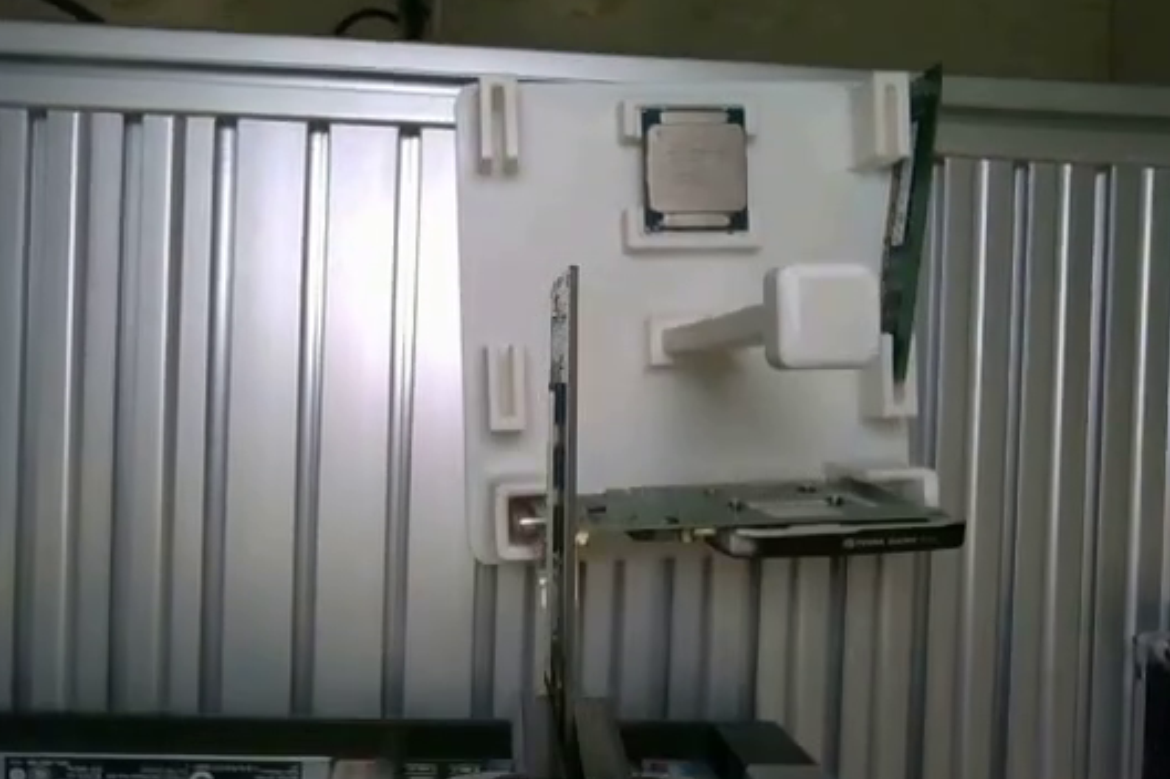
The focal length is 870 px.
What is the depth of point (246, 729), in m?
0.361
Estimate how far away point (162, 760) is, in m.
0.357
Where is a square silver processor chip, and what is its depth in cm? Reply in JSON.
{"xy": [695, 167], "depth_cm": 36.3}
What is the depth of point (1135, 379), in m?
0.402
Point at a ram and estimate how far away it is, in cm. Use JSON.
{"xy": [914, 235], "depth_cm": 35.8}
